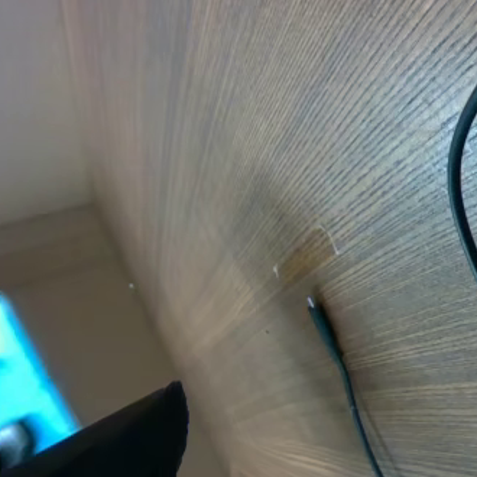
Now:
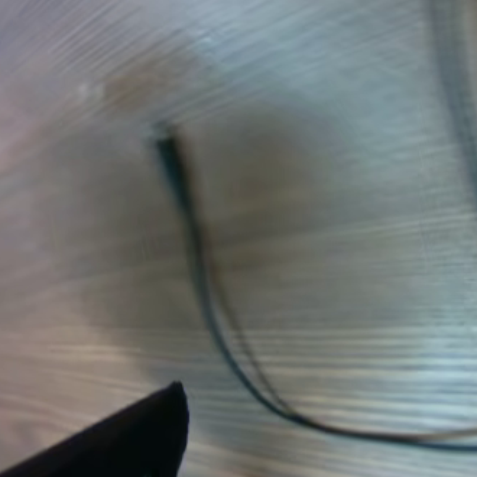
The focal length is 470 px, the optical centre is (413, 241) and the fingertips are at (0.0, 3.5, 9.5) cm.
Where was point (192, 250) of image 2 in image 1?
[348, 390]
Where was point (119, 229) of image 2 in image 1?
[306, 369]
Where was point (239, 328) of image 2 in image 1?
[393, 461]
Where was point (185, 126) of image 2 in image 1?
[328, 295]
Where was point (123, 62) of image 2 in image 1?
[293, 252]
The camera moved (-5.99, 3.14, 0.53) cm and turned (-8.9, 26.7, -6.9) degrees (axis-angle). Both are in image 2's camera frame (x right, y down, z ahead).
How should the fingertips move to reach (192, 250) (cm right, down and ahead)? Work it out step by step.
Match in image 1: (348, 390)
Lens distortion: small
With the camera's turn undone = (348, 390) rotated by (8.9, -26.7, 6.9) degrees = (80, 309)
Shift in x = 80 - 192 = -112 px
Pixels from centre = 80 - 413 = -333 px
Depth = (focal length * move right - pixels from centre * move ahead) / shift = (470 * (-5.99) - (-333) * 0.53) / (-112) = (-2815.3 - (-176.49)) / (-112) = -2638.81 / (-112) = 23.6 cm
Right of the camera = (x - centre x) * depth / focal length = (192 - 413) * 23.6 / 470 = -11.1 cm
Down from the camera = (y - centre y) * depth / focal length = (250 - 241) * 23.6 / 470 = 0.5 cm
Offset = (right, down, depth) - fingertips = (-11.1, 0.5, 23.6) - (0.0, 3.5, 9.5) = (-11.1, -3.0, 14.1) cm
If I closed now, would that point be between the fingertips? no
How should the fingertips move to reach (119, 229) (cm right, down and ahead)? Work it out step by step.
Match in image 1: (306, 369)
Lens distortion: small
With the camera's turn undone = (306, 369) rotated by (8.9, -26.7, 6.9) degrees = (19, 283)
Shift in x = 19 - 119 = -100 px
Pixels from centre = 19 - 413 = -394 px
Depth = (focal length * move right - pixels from centre * move ahead) / shift = (470 * (-5.99) - (-394) * 0.53) / (-100) = (-2815.3 - (-208.82)) / (-100) = -2606.48 / (-100) = 26.1 cm
Right of the camera: about -16.5 cm
Down from the camera: about -0.7 cm
Offset = (right, down, depth) - fingertips = (-16.5, -0.7, 26.1) - (0.0, 3.5, 9.5) = (-16.5, -4.2, 16.6) cm
If I closed now, would that point be between the fingertips? no
